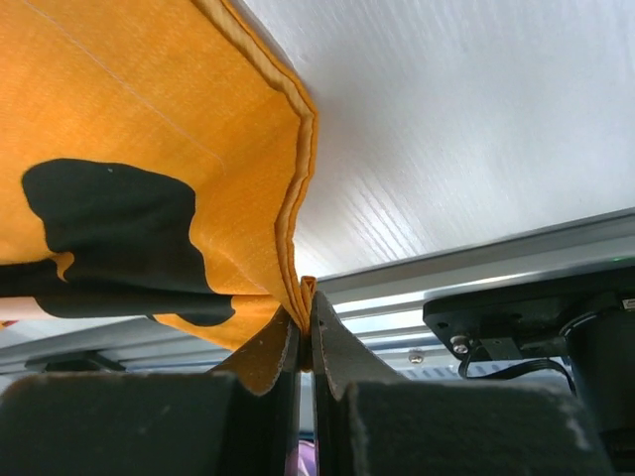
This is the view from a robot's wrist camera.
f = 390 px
- Point (73, 325) — depth?
a. 40 cm b. 21 cm
- a. 40 cm
- In terms of depth, which comes first from the camera: point (456, 247) or point (25, 69)?
a. point (456, 247) b. point (25, 69)
- b. point (25, 69)
- What's the distance between point (405, 240) and point (73, 325)?
a. 19 cm b. 37 cm
- b. 37 cm
- For this image, determine the depth of point (405, 240).
a. 19 cm b. 10 cm
- a. 19 cm
- In this picture, how far from the camera is point (398, 305)?
a. 150 cm b. 24 cm c. 44 cm d. 81 cm
- b. 24 cm
- Which of point (575, 18) and point (589, 317) is at the front, depth-wise?
a. point (575, 18) b. point (589, 317)
- a. point (575, 18)
- How far does point (575, 18) sit from point (25, 69)?
a. 18 cm b. 4 cm c. 9 cm
- a. 18 cm
